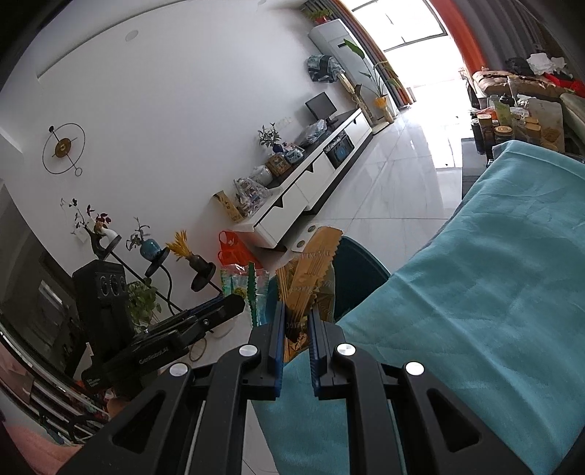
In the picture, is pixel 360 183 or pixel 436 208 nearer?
pixel 436 208

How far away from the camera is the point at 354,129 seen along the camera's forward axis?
209.5 cm

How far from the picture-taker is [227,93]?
61.38 inches

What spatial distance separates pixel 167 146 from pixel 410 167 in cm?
187.7

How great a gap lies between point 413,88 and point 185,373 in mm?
3920

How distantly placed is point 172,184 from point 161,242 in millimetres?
429

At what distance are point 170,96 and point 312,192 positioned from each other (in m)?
1.475

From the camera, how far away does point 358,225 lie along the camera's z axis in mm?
1413

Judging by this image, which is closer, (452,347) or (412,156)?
(452,347)

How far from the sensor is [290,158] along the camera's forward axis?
69.84 inches

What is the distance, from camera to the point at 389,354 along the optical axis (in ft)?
0.439

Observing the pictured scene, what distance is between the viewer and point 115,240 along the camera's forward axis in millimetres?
1004

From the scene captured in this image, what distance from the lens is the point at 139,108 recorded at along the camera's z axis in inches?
45.74

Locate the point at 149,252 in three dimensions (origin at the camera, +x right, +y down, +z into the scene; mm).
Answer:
(-855, -3, 1130)

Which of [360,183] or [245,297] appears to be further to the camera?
[360,183]

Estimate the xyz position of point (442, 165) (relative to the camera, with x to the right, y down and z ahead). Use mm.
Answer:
(1079, -643, 1294)

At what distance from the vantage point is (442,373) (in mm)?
102
